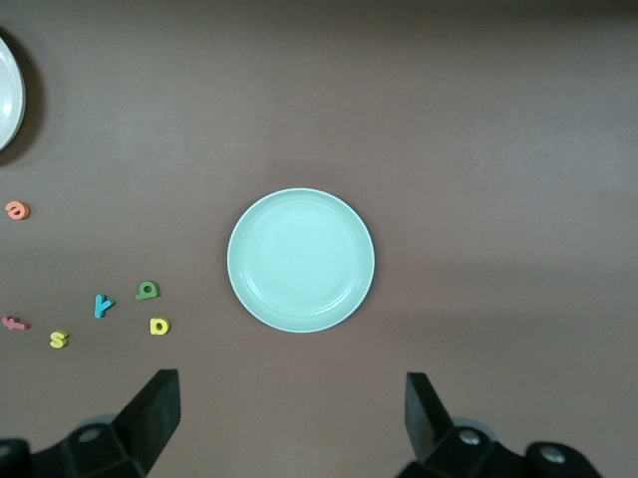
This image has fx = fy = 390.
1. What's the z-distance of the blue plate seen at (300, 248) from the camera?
53.7 centimeters
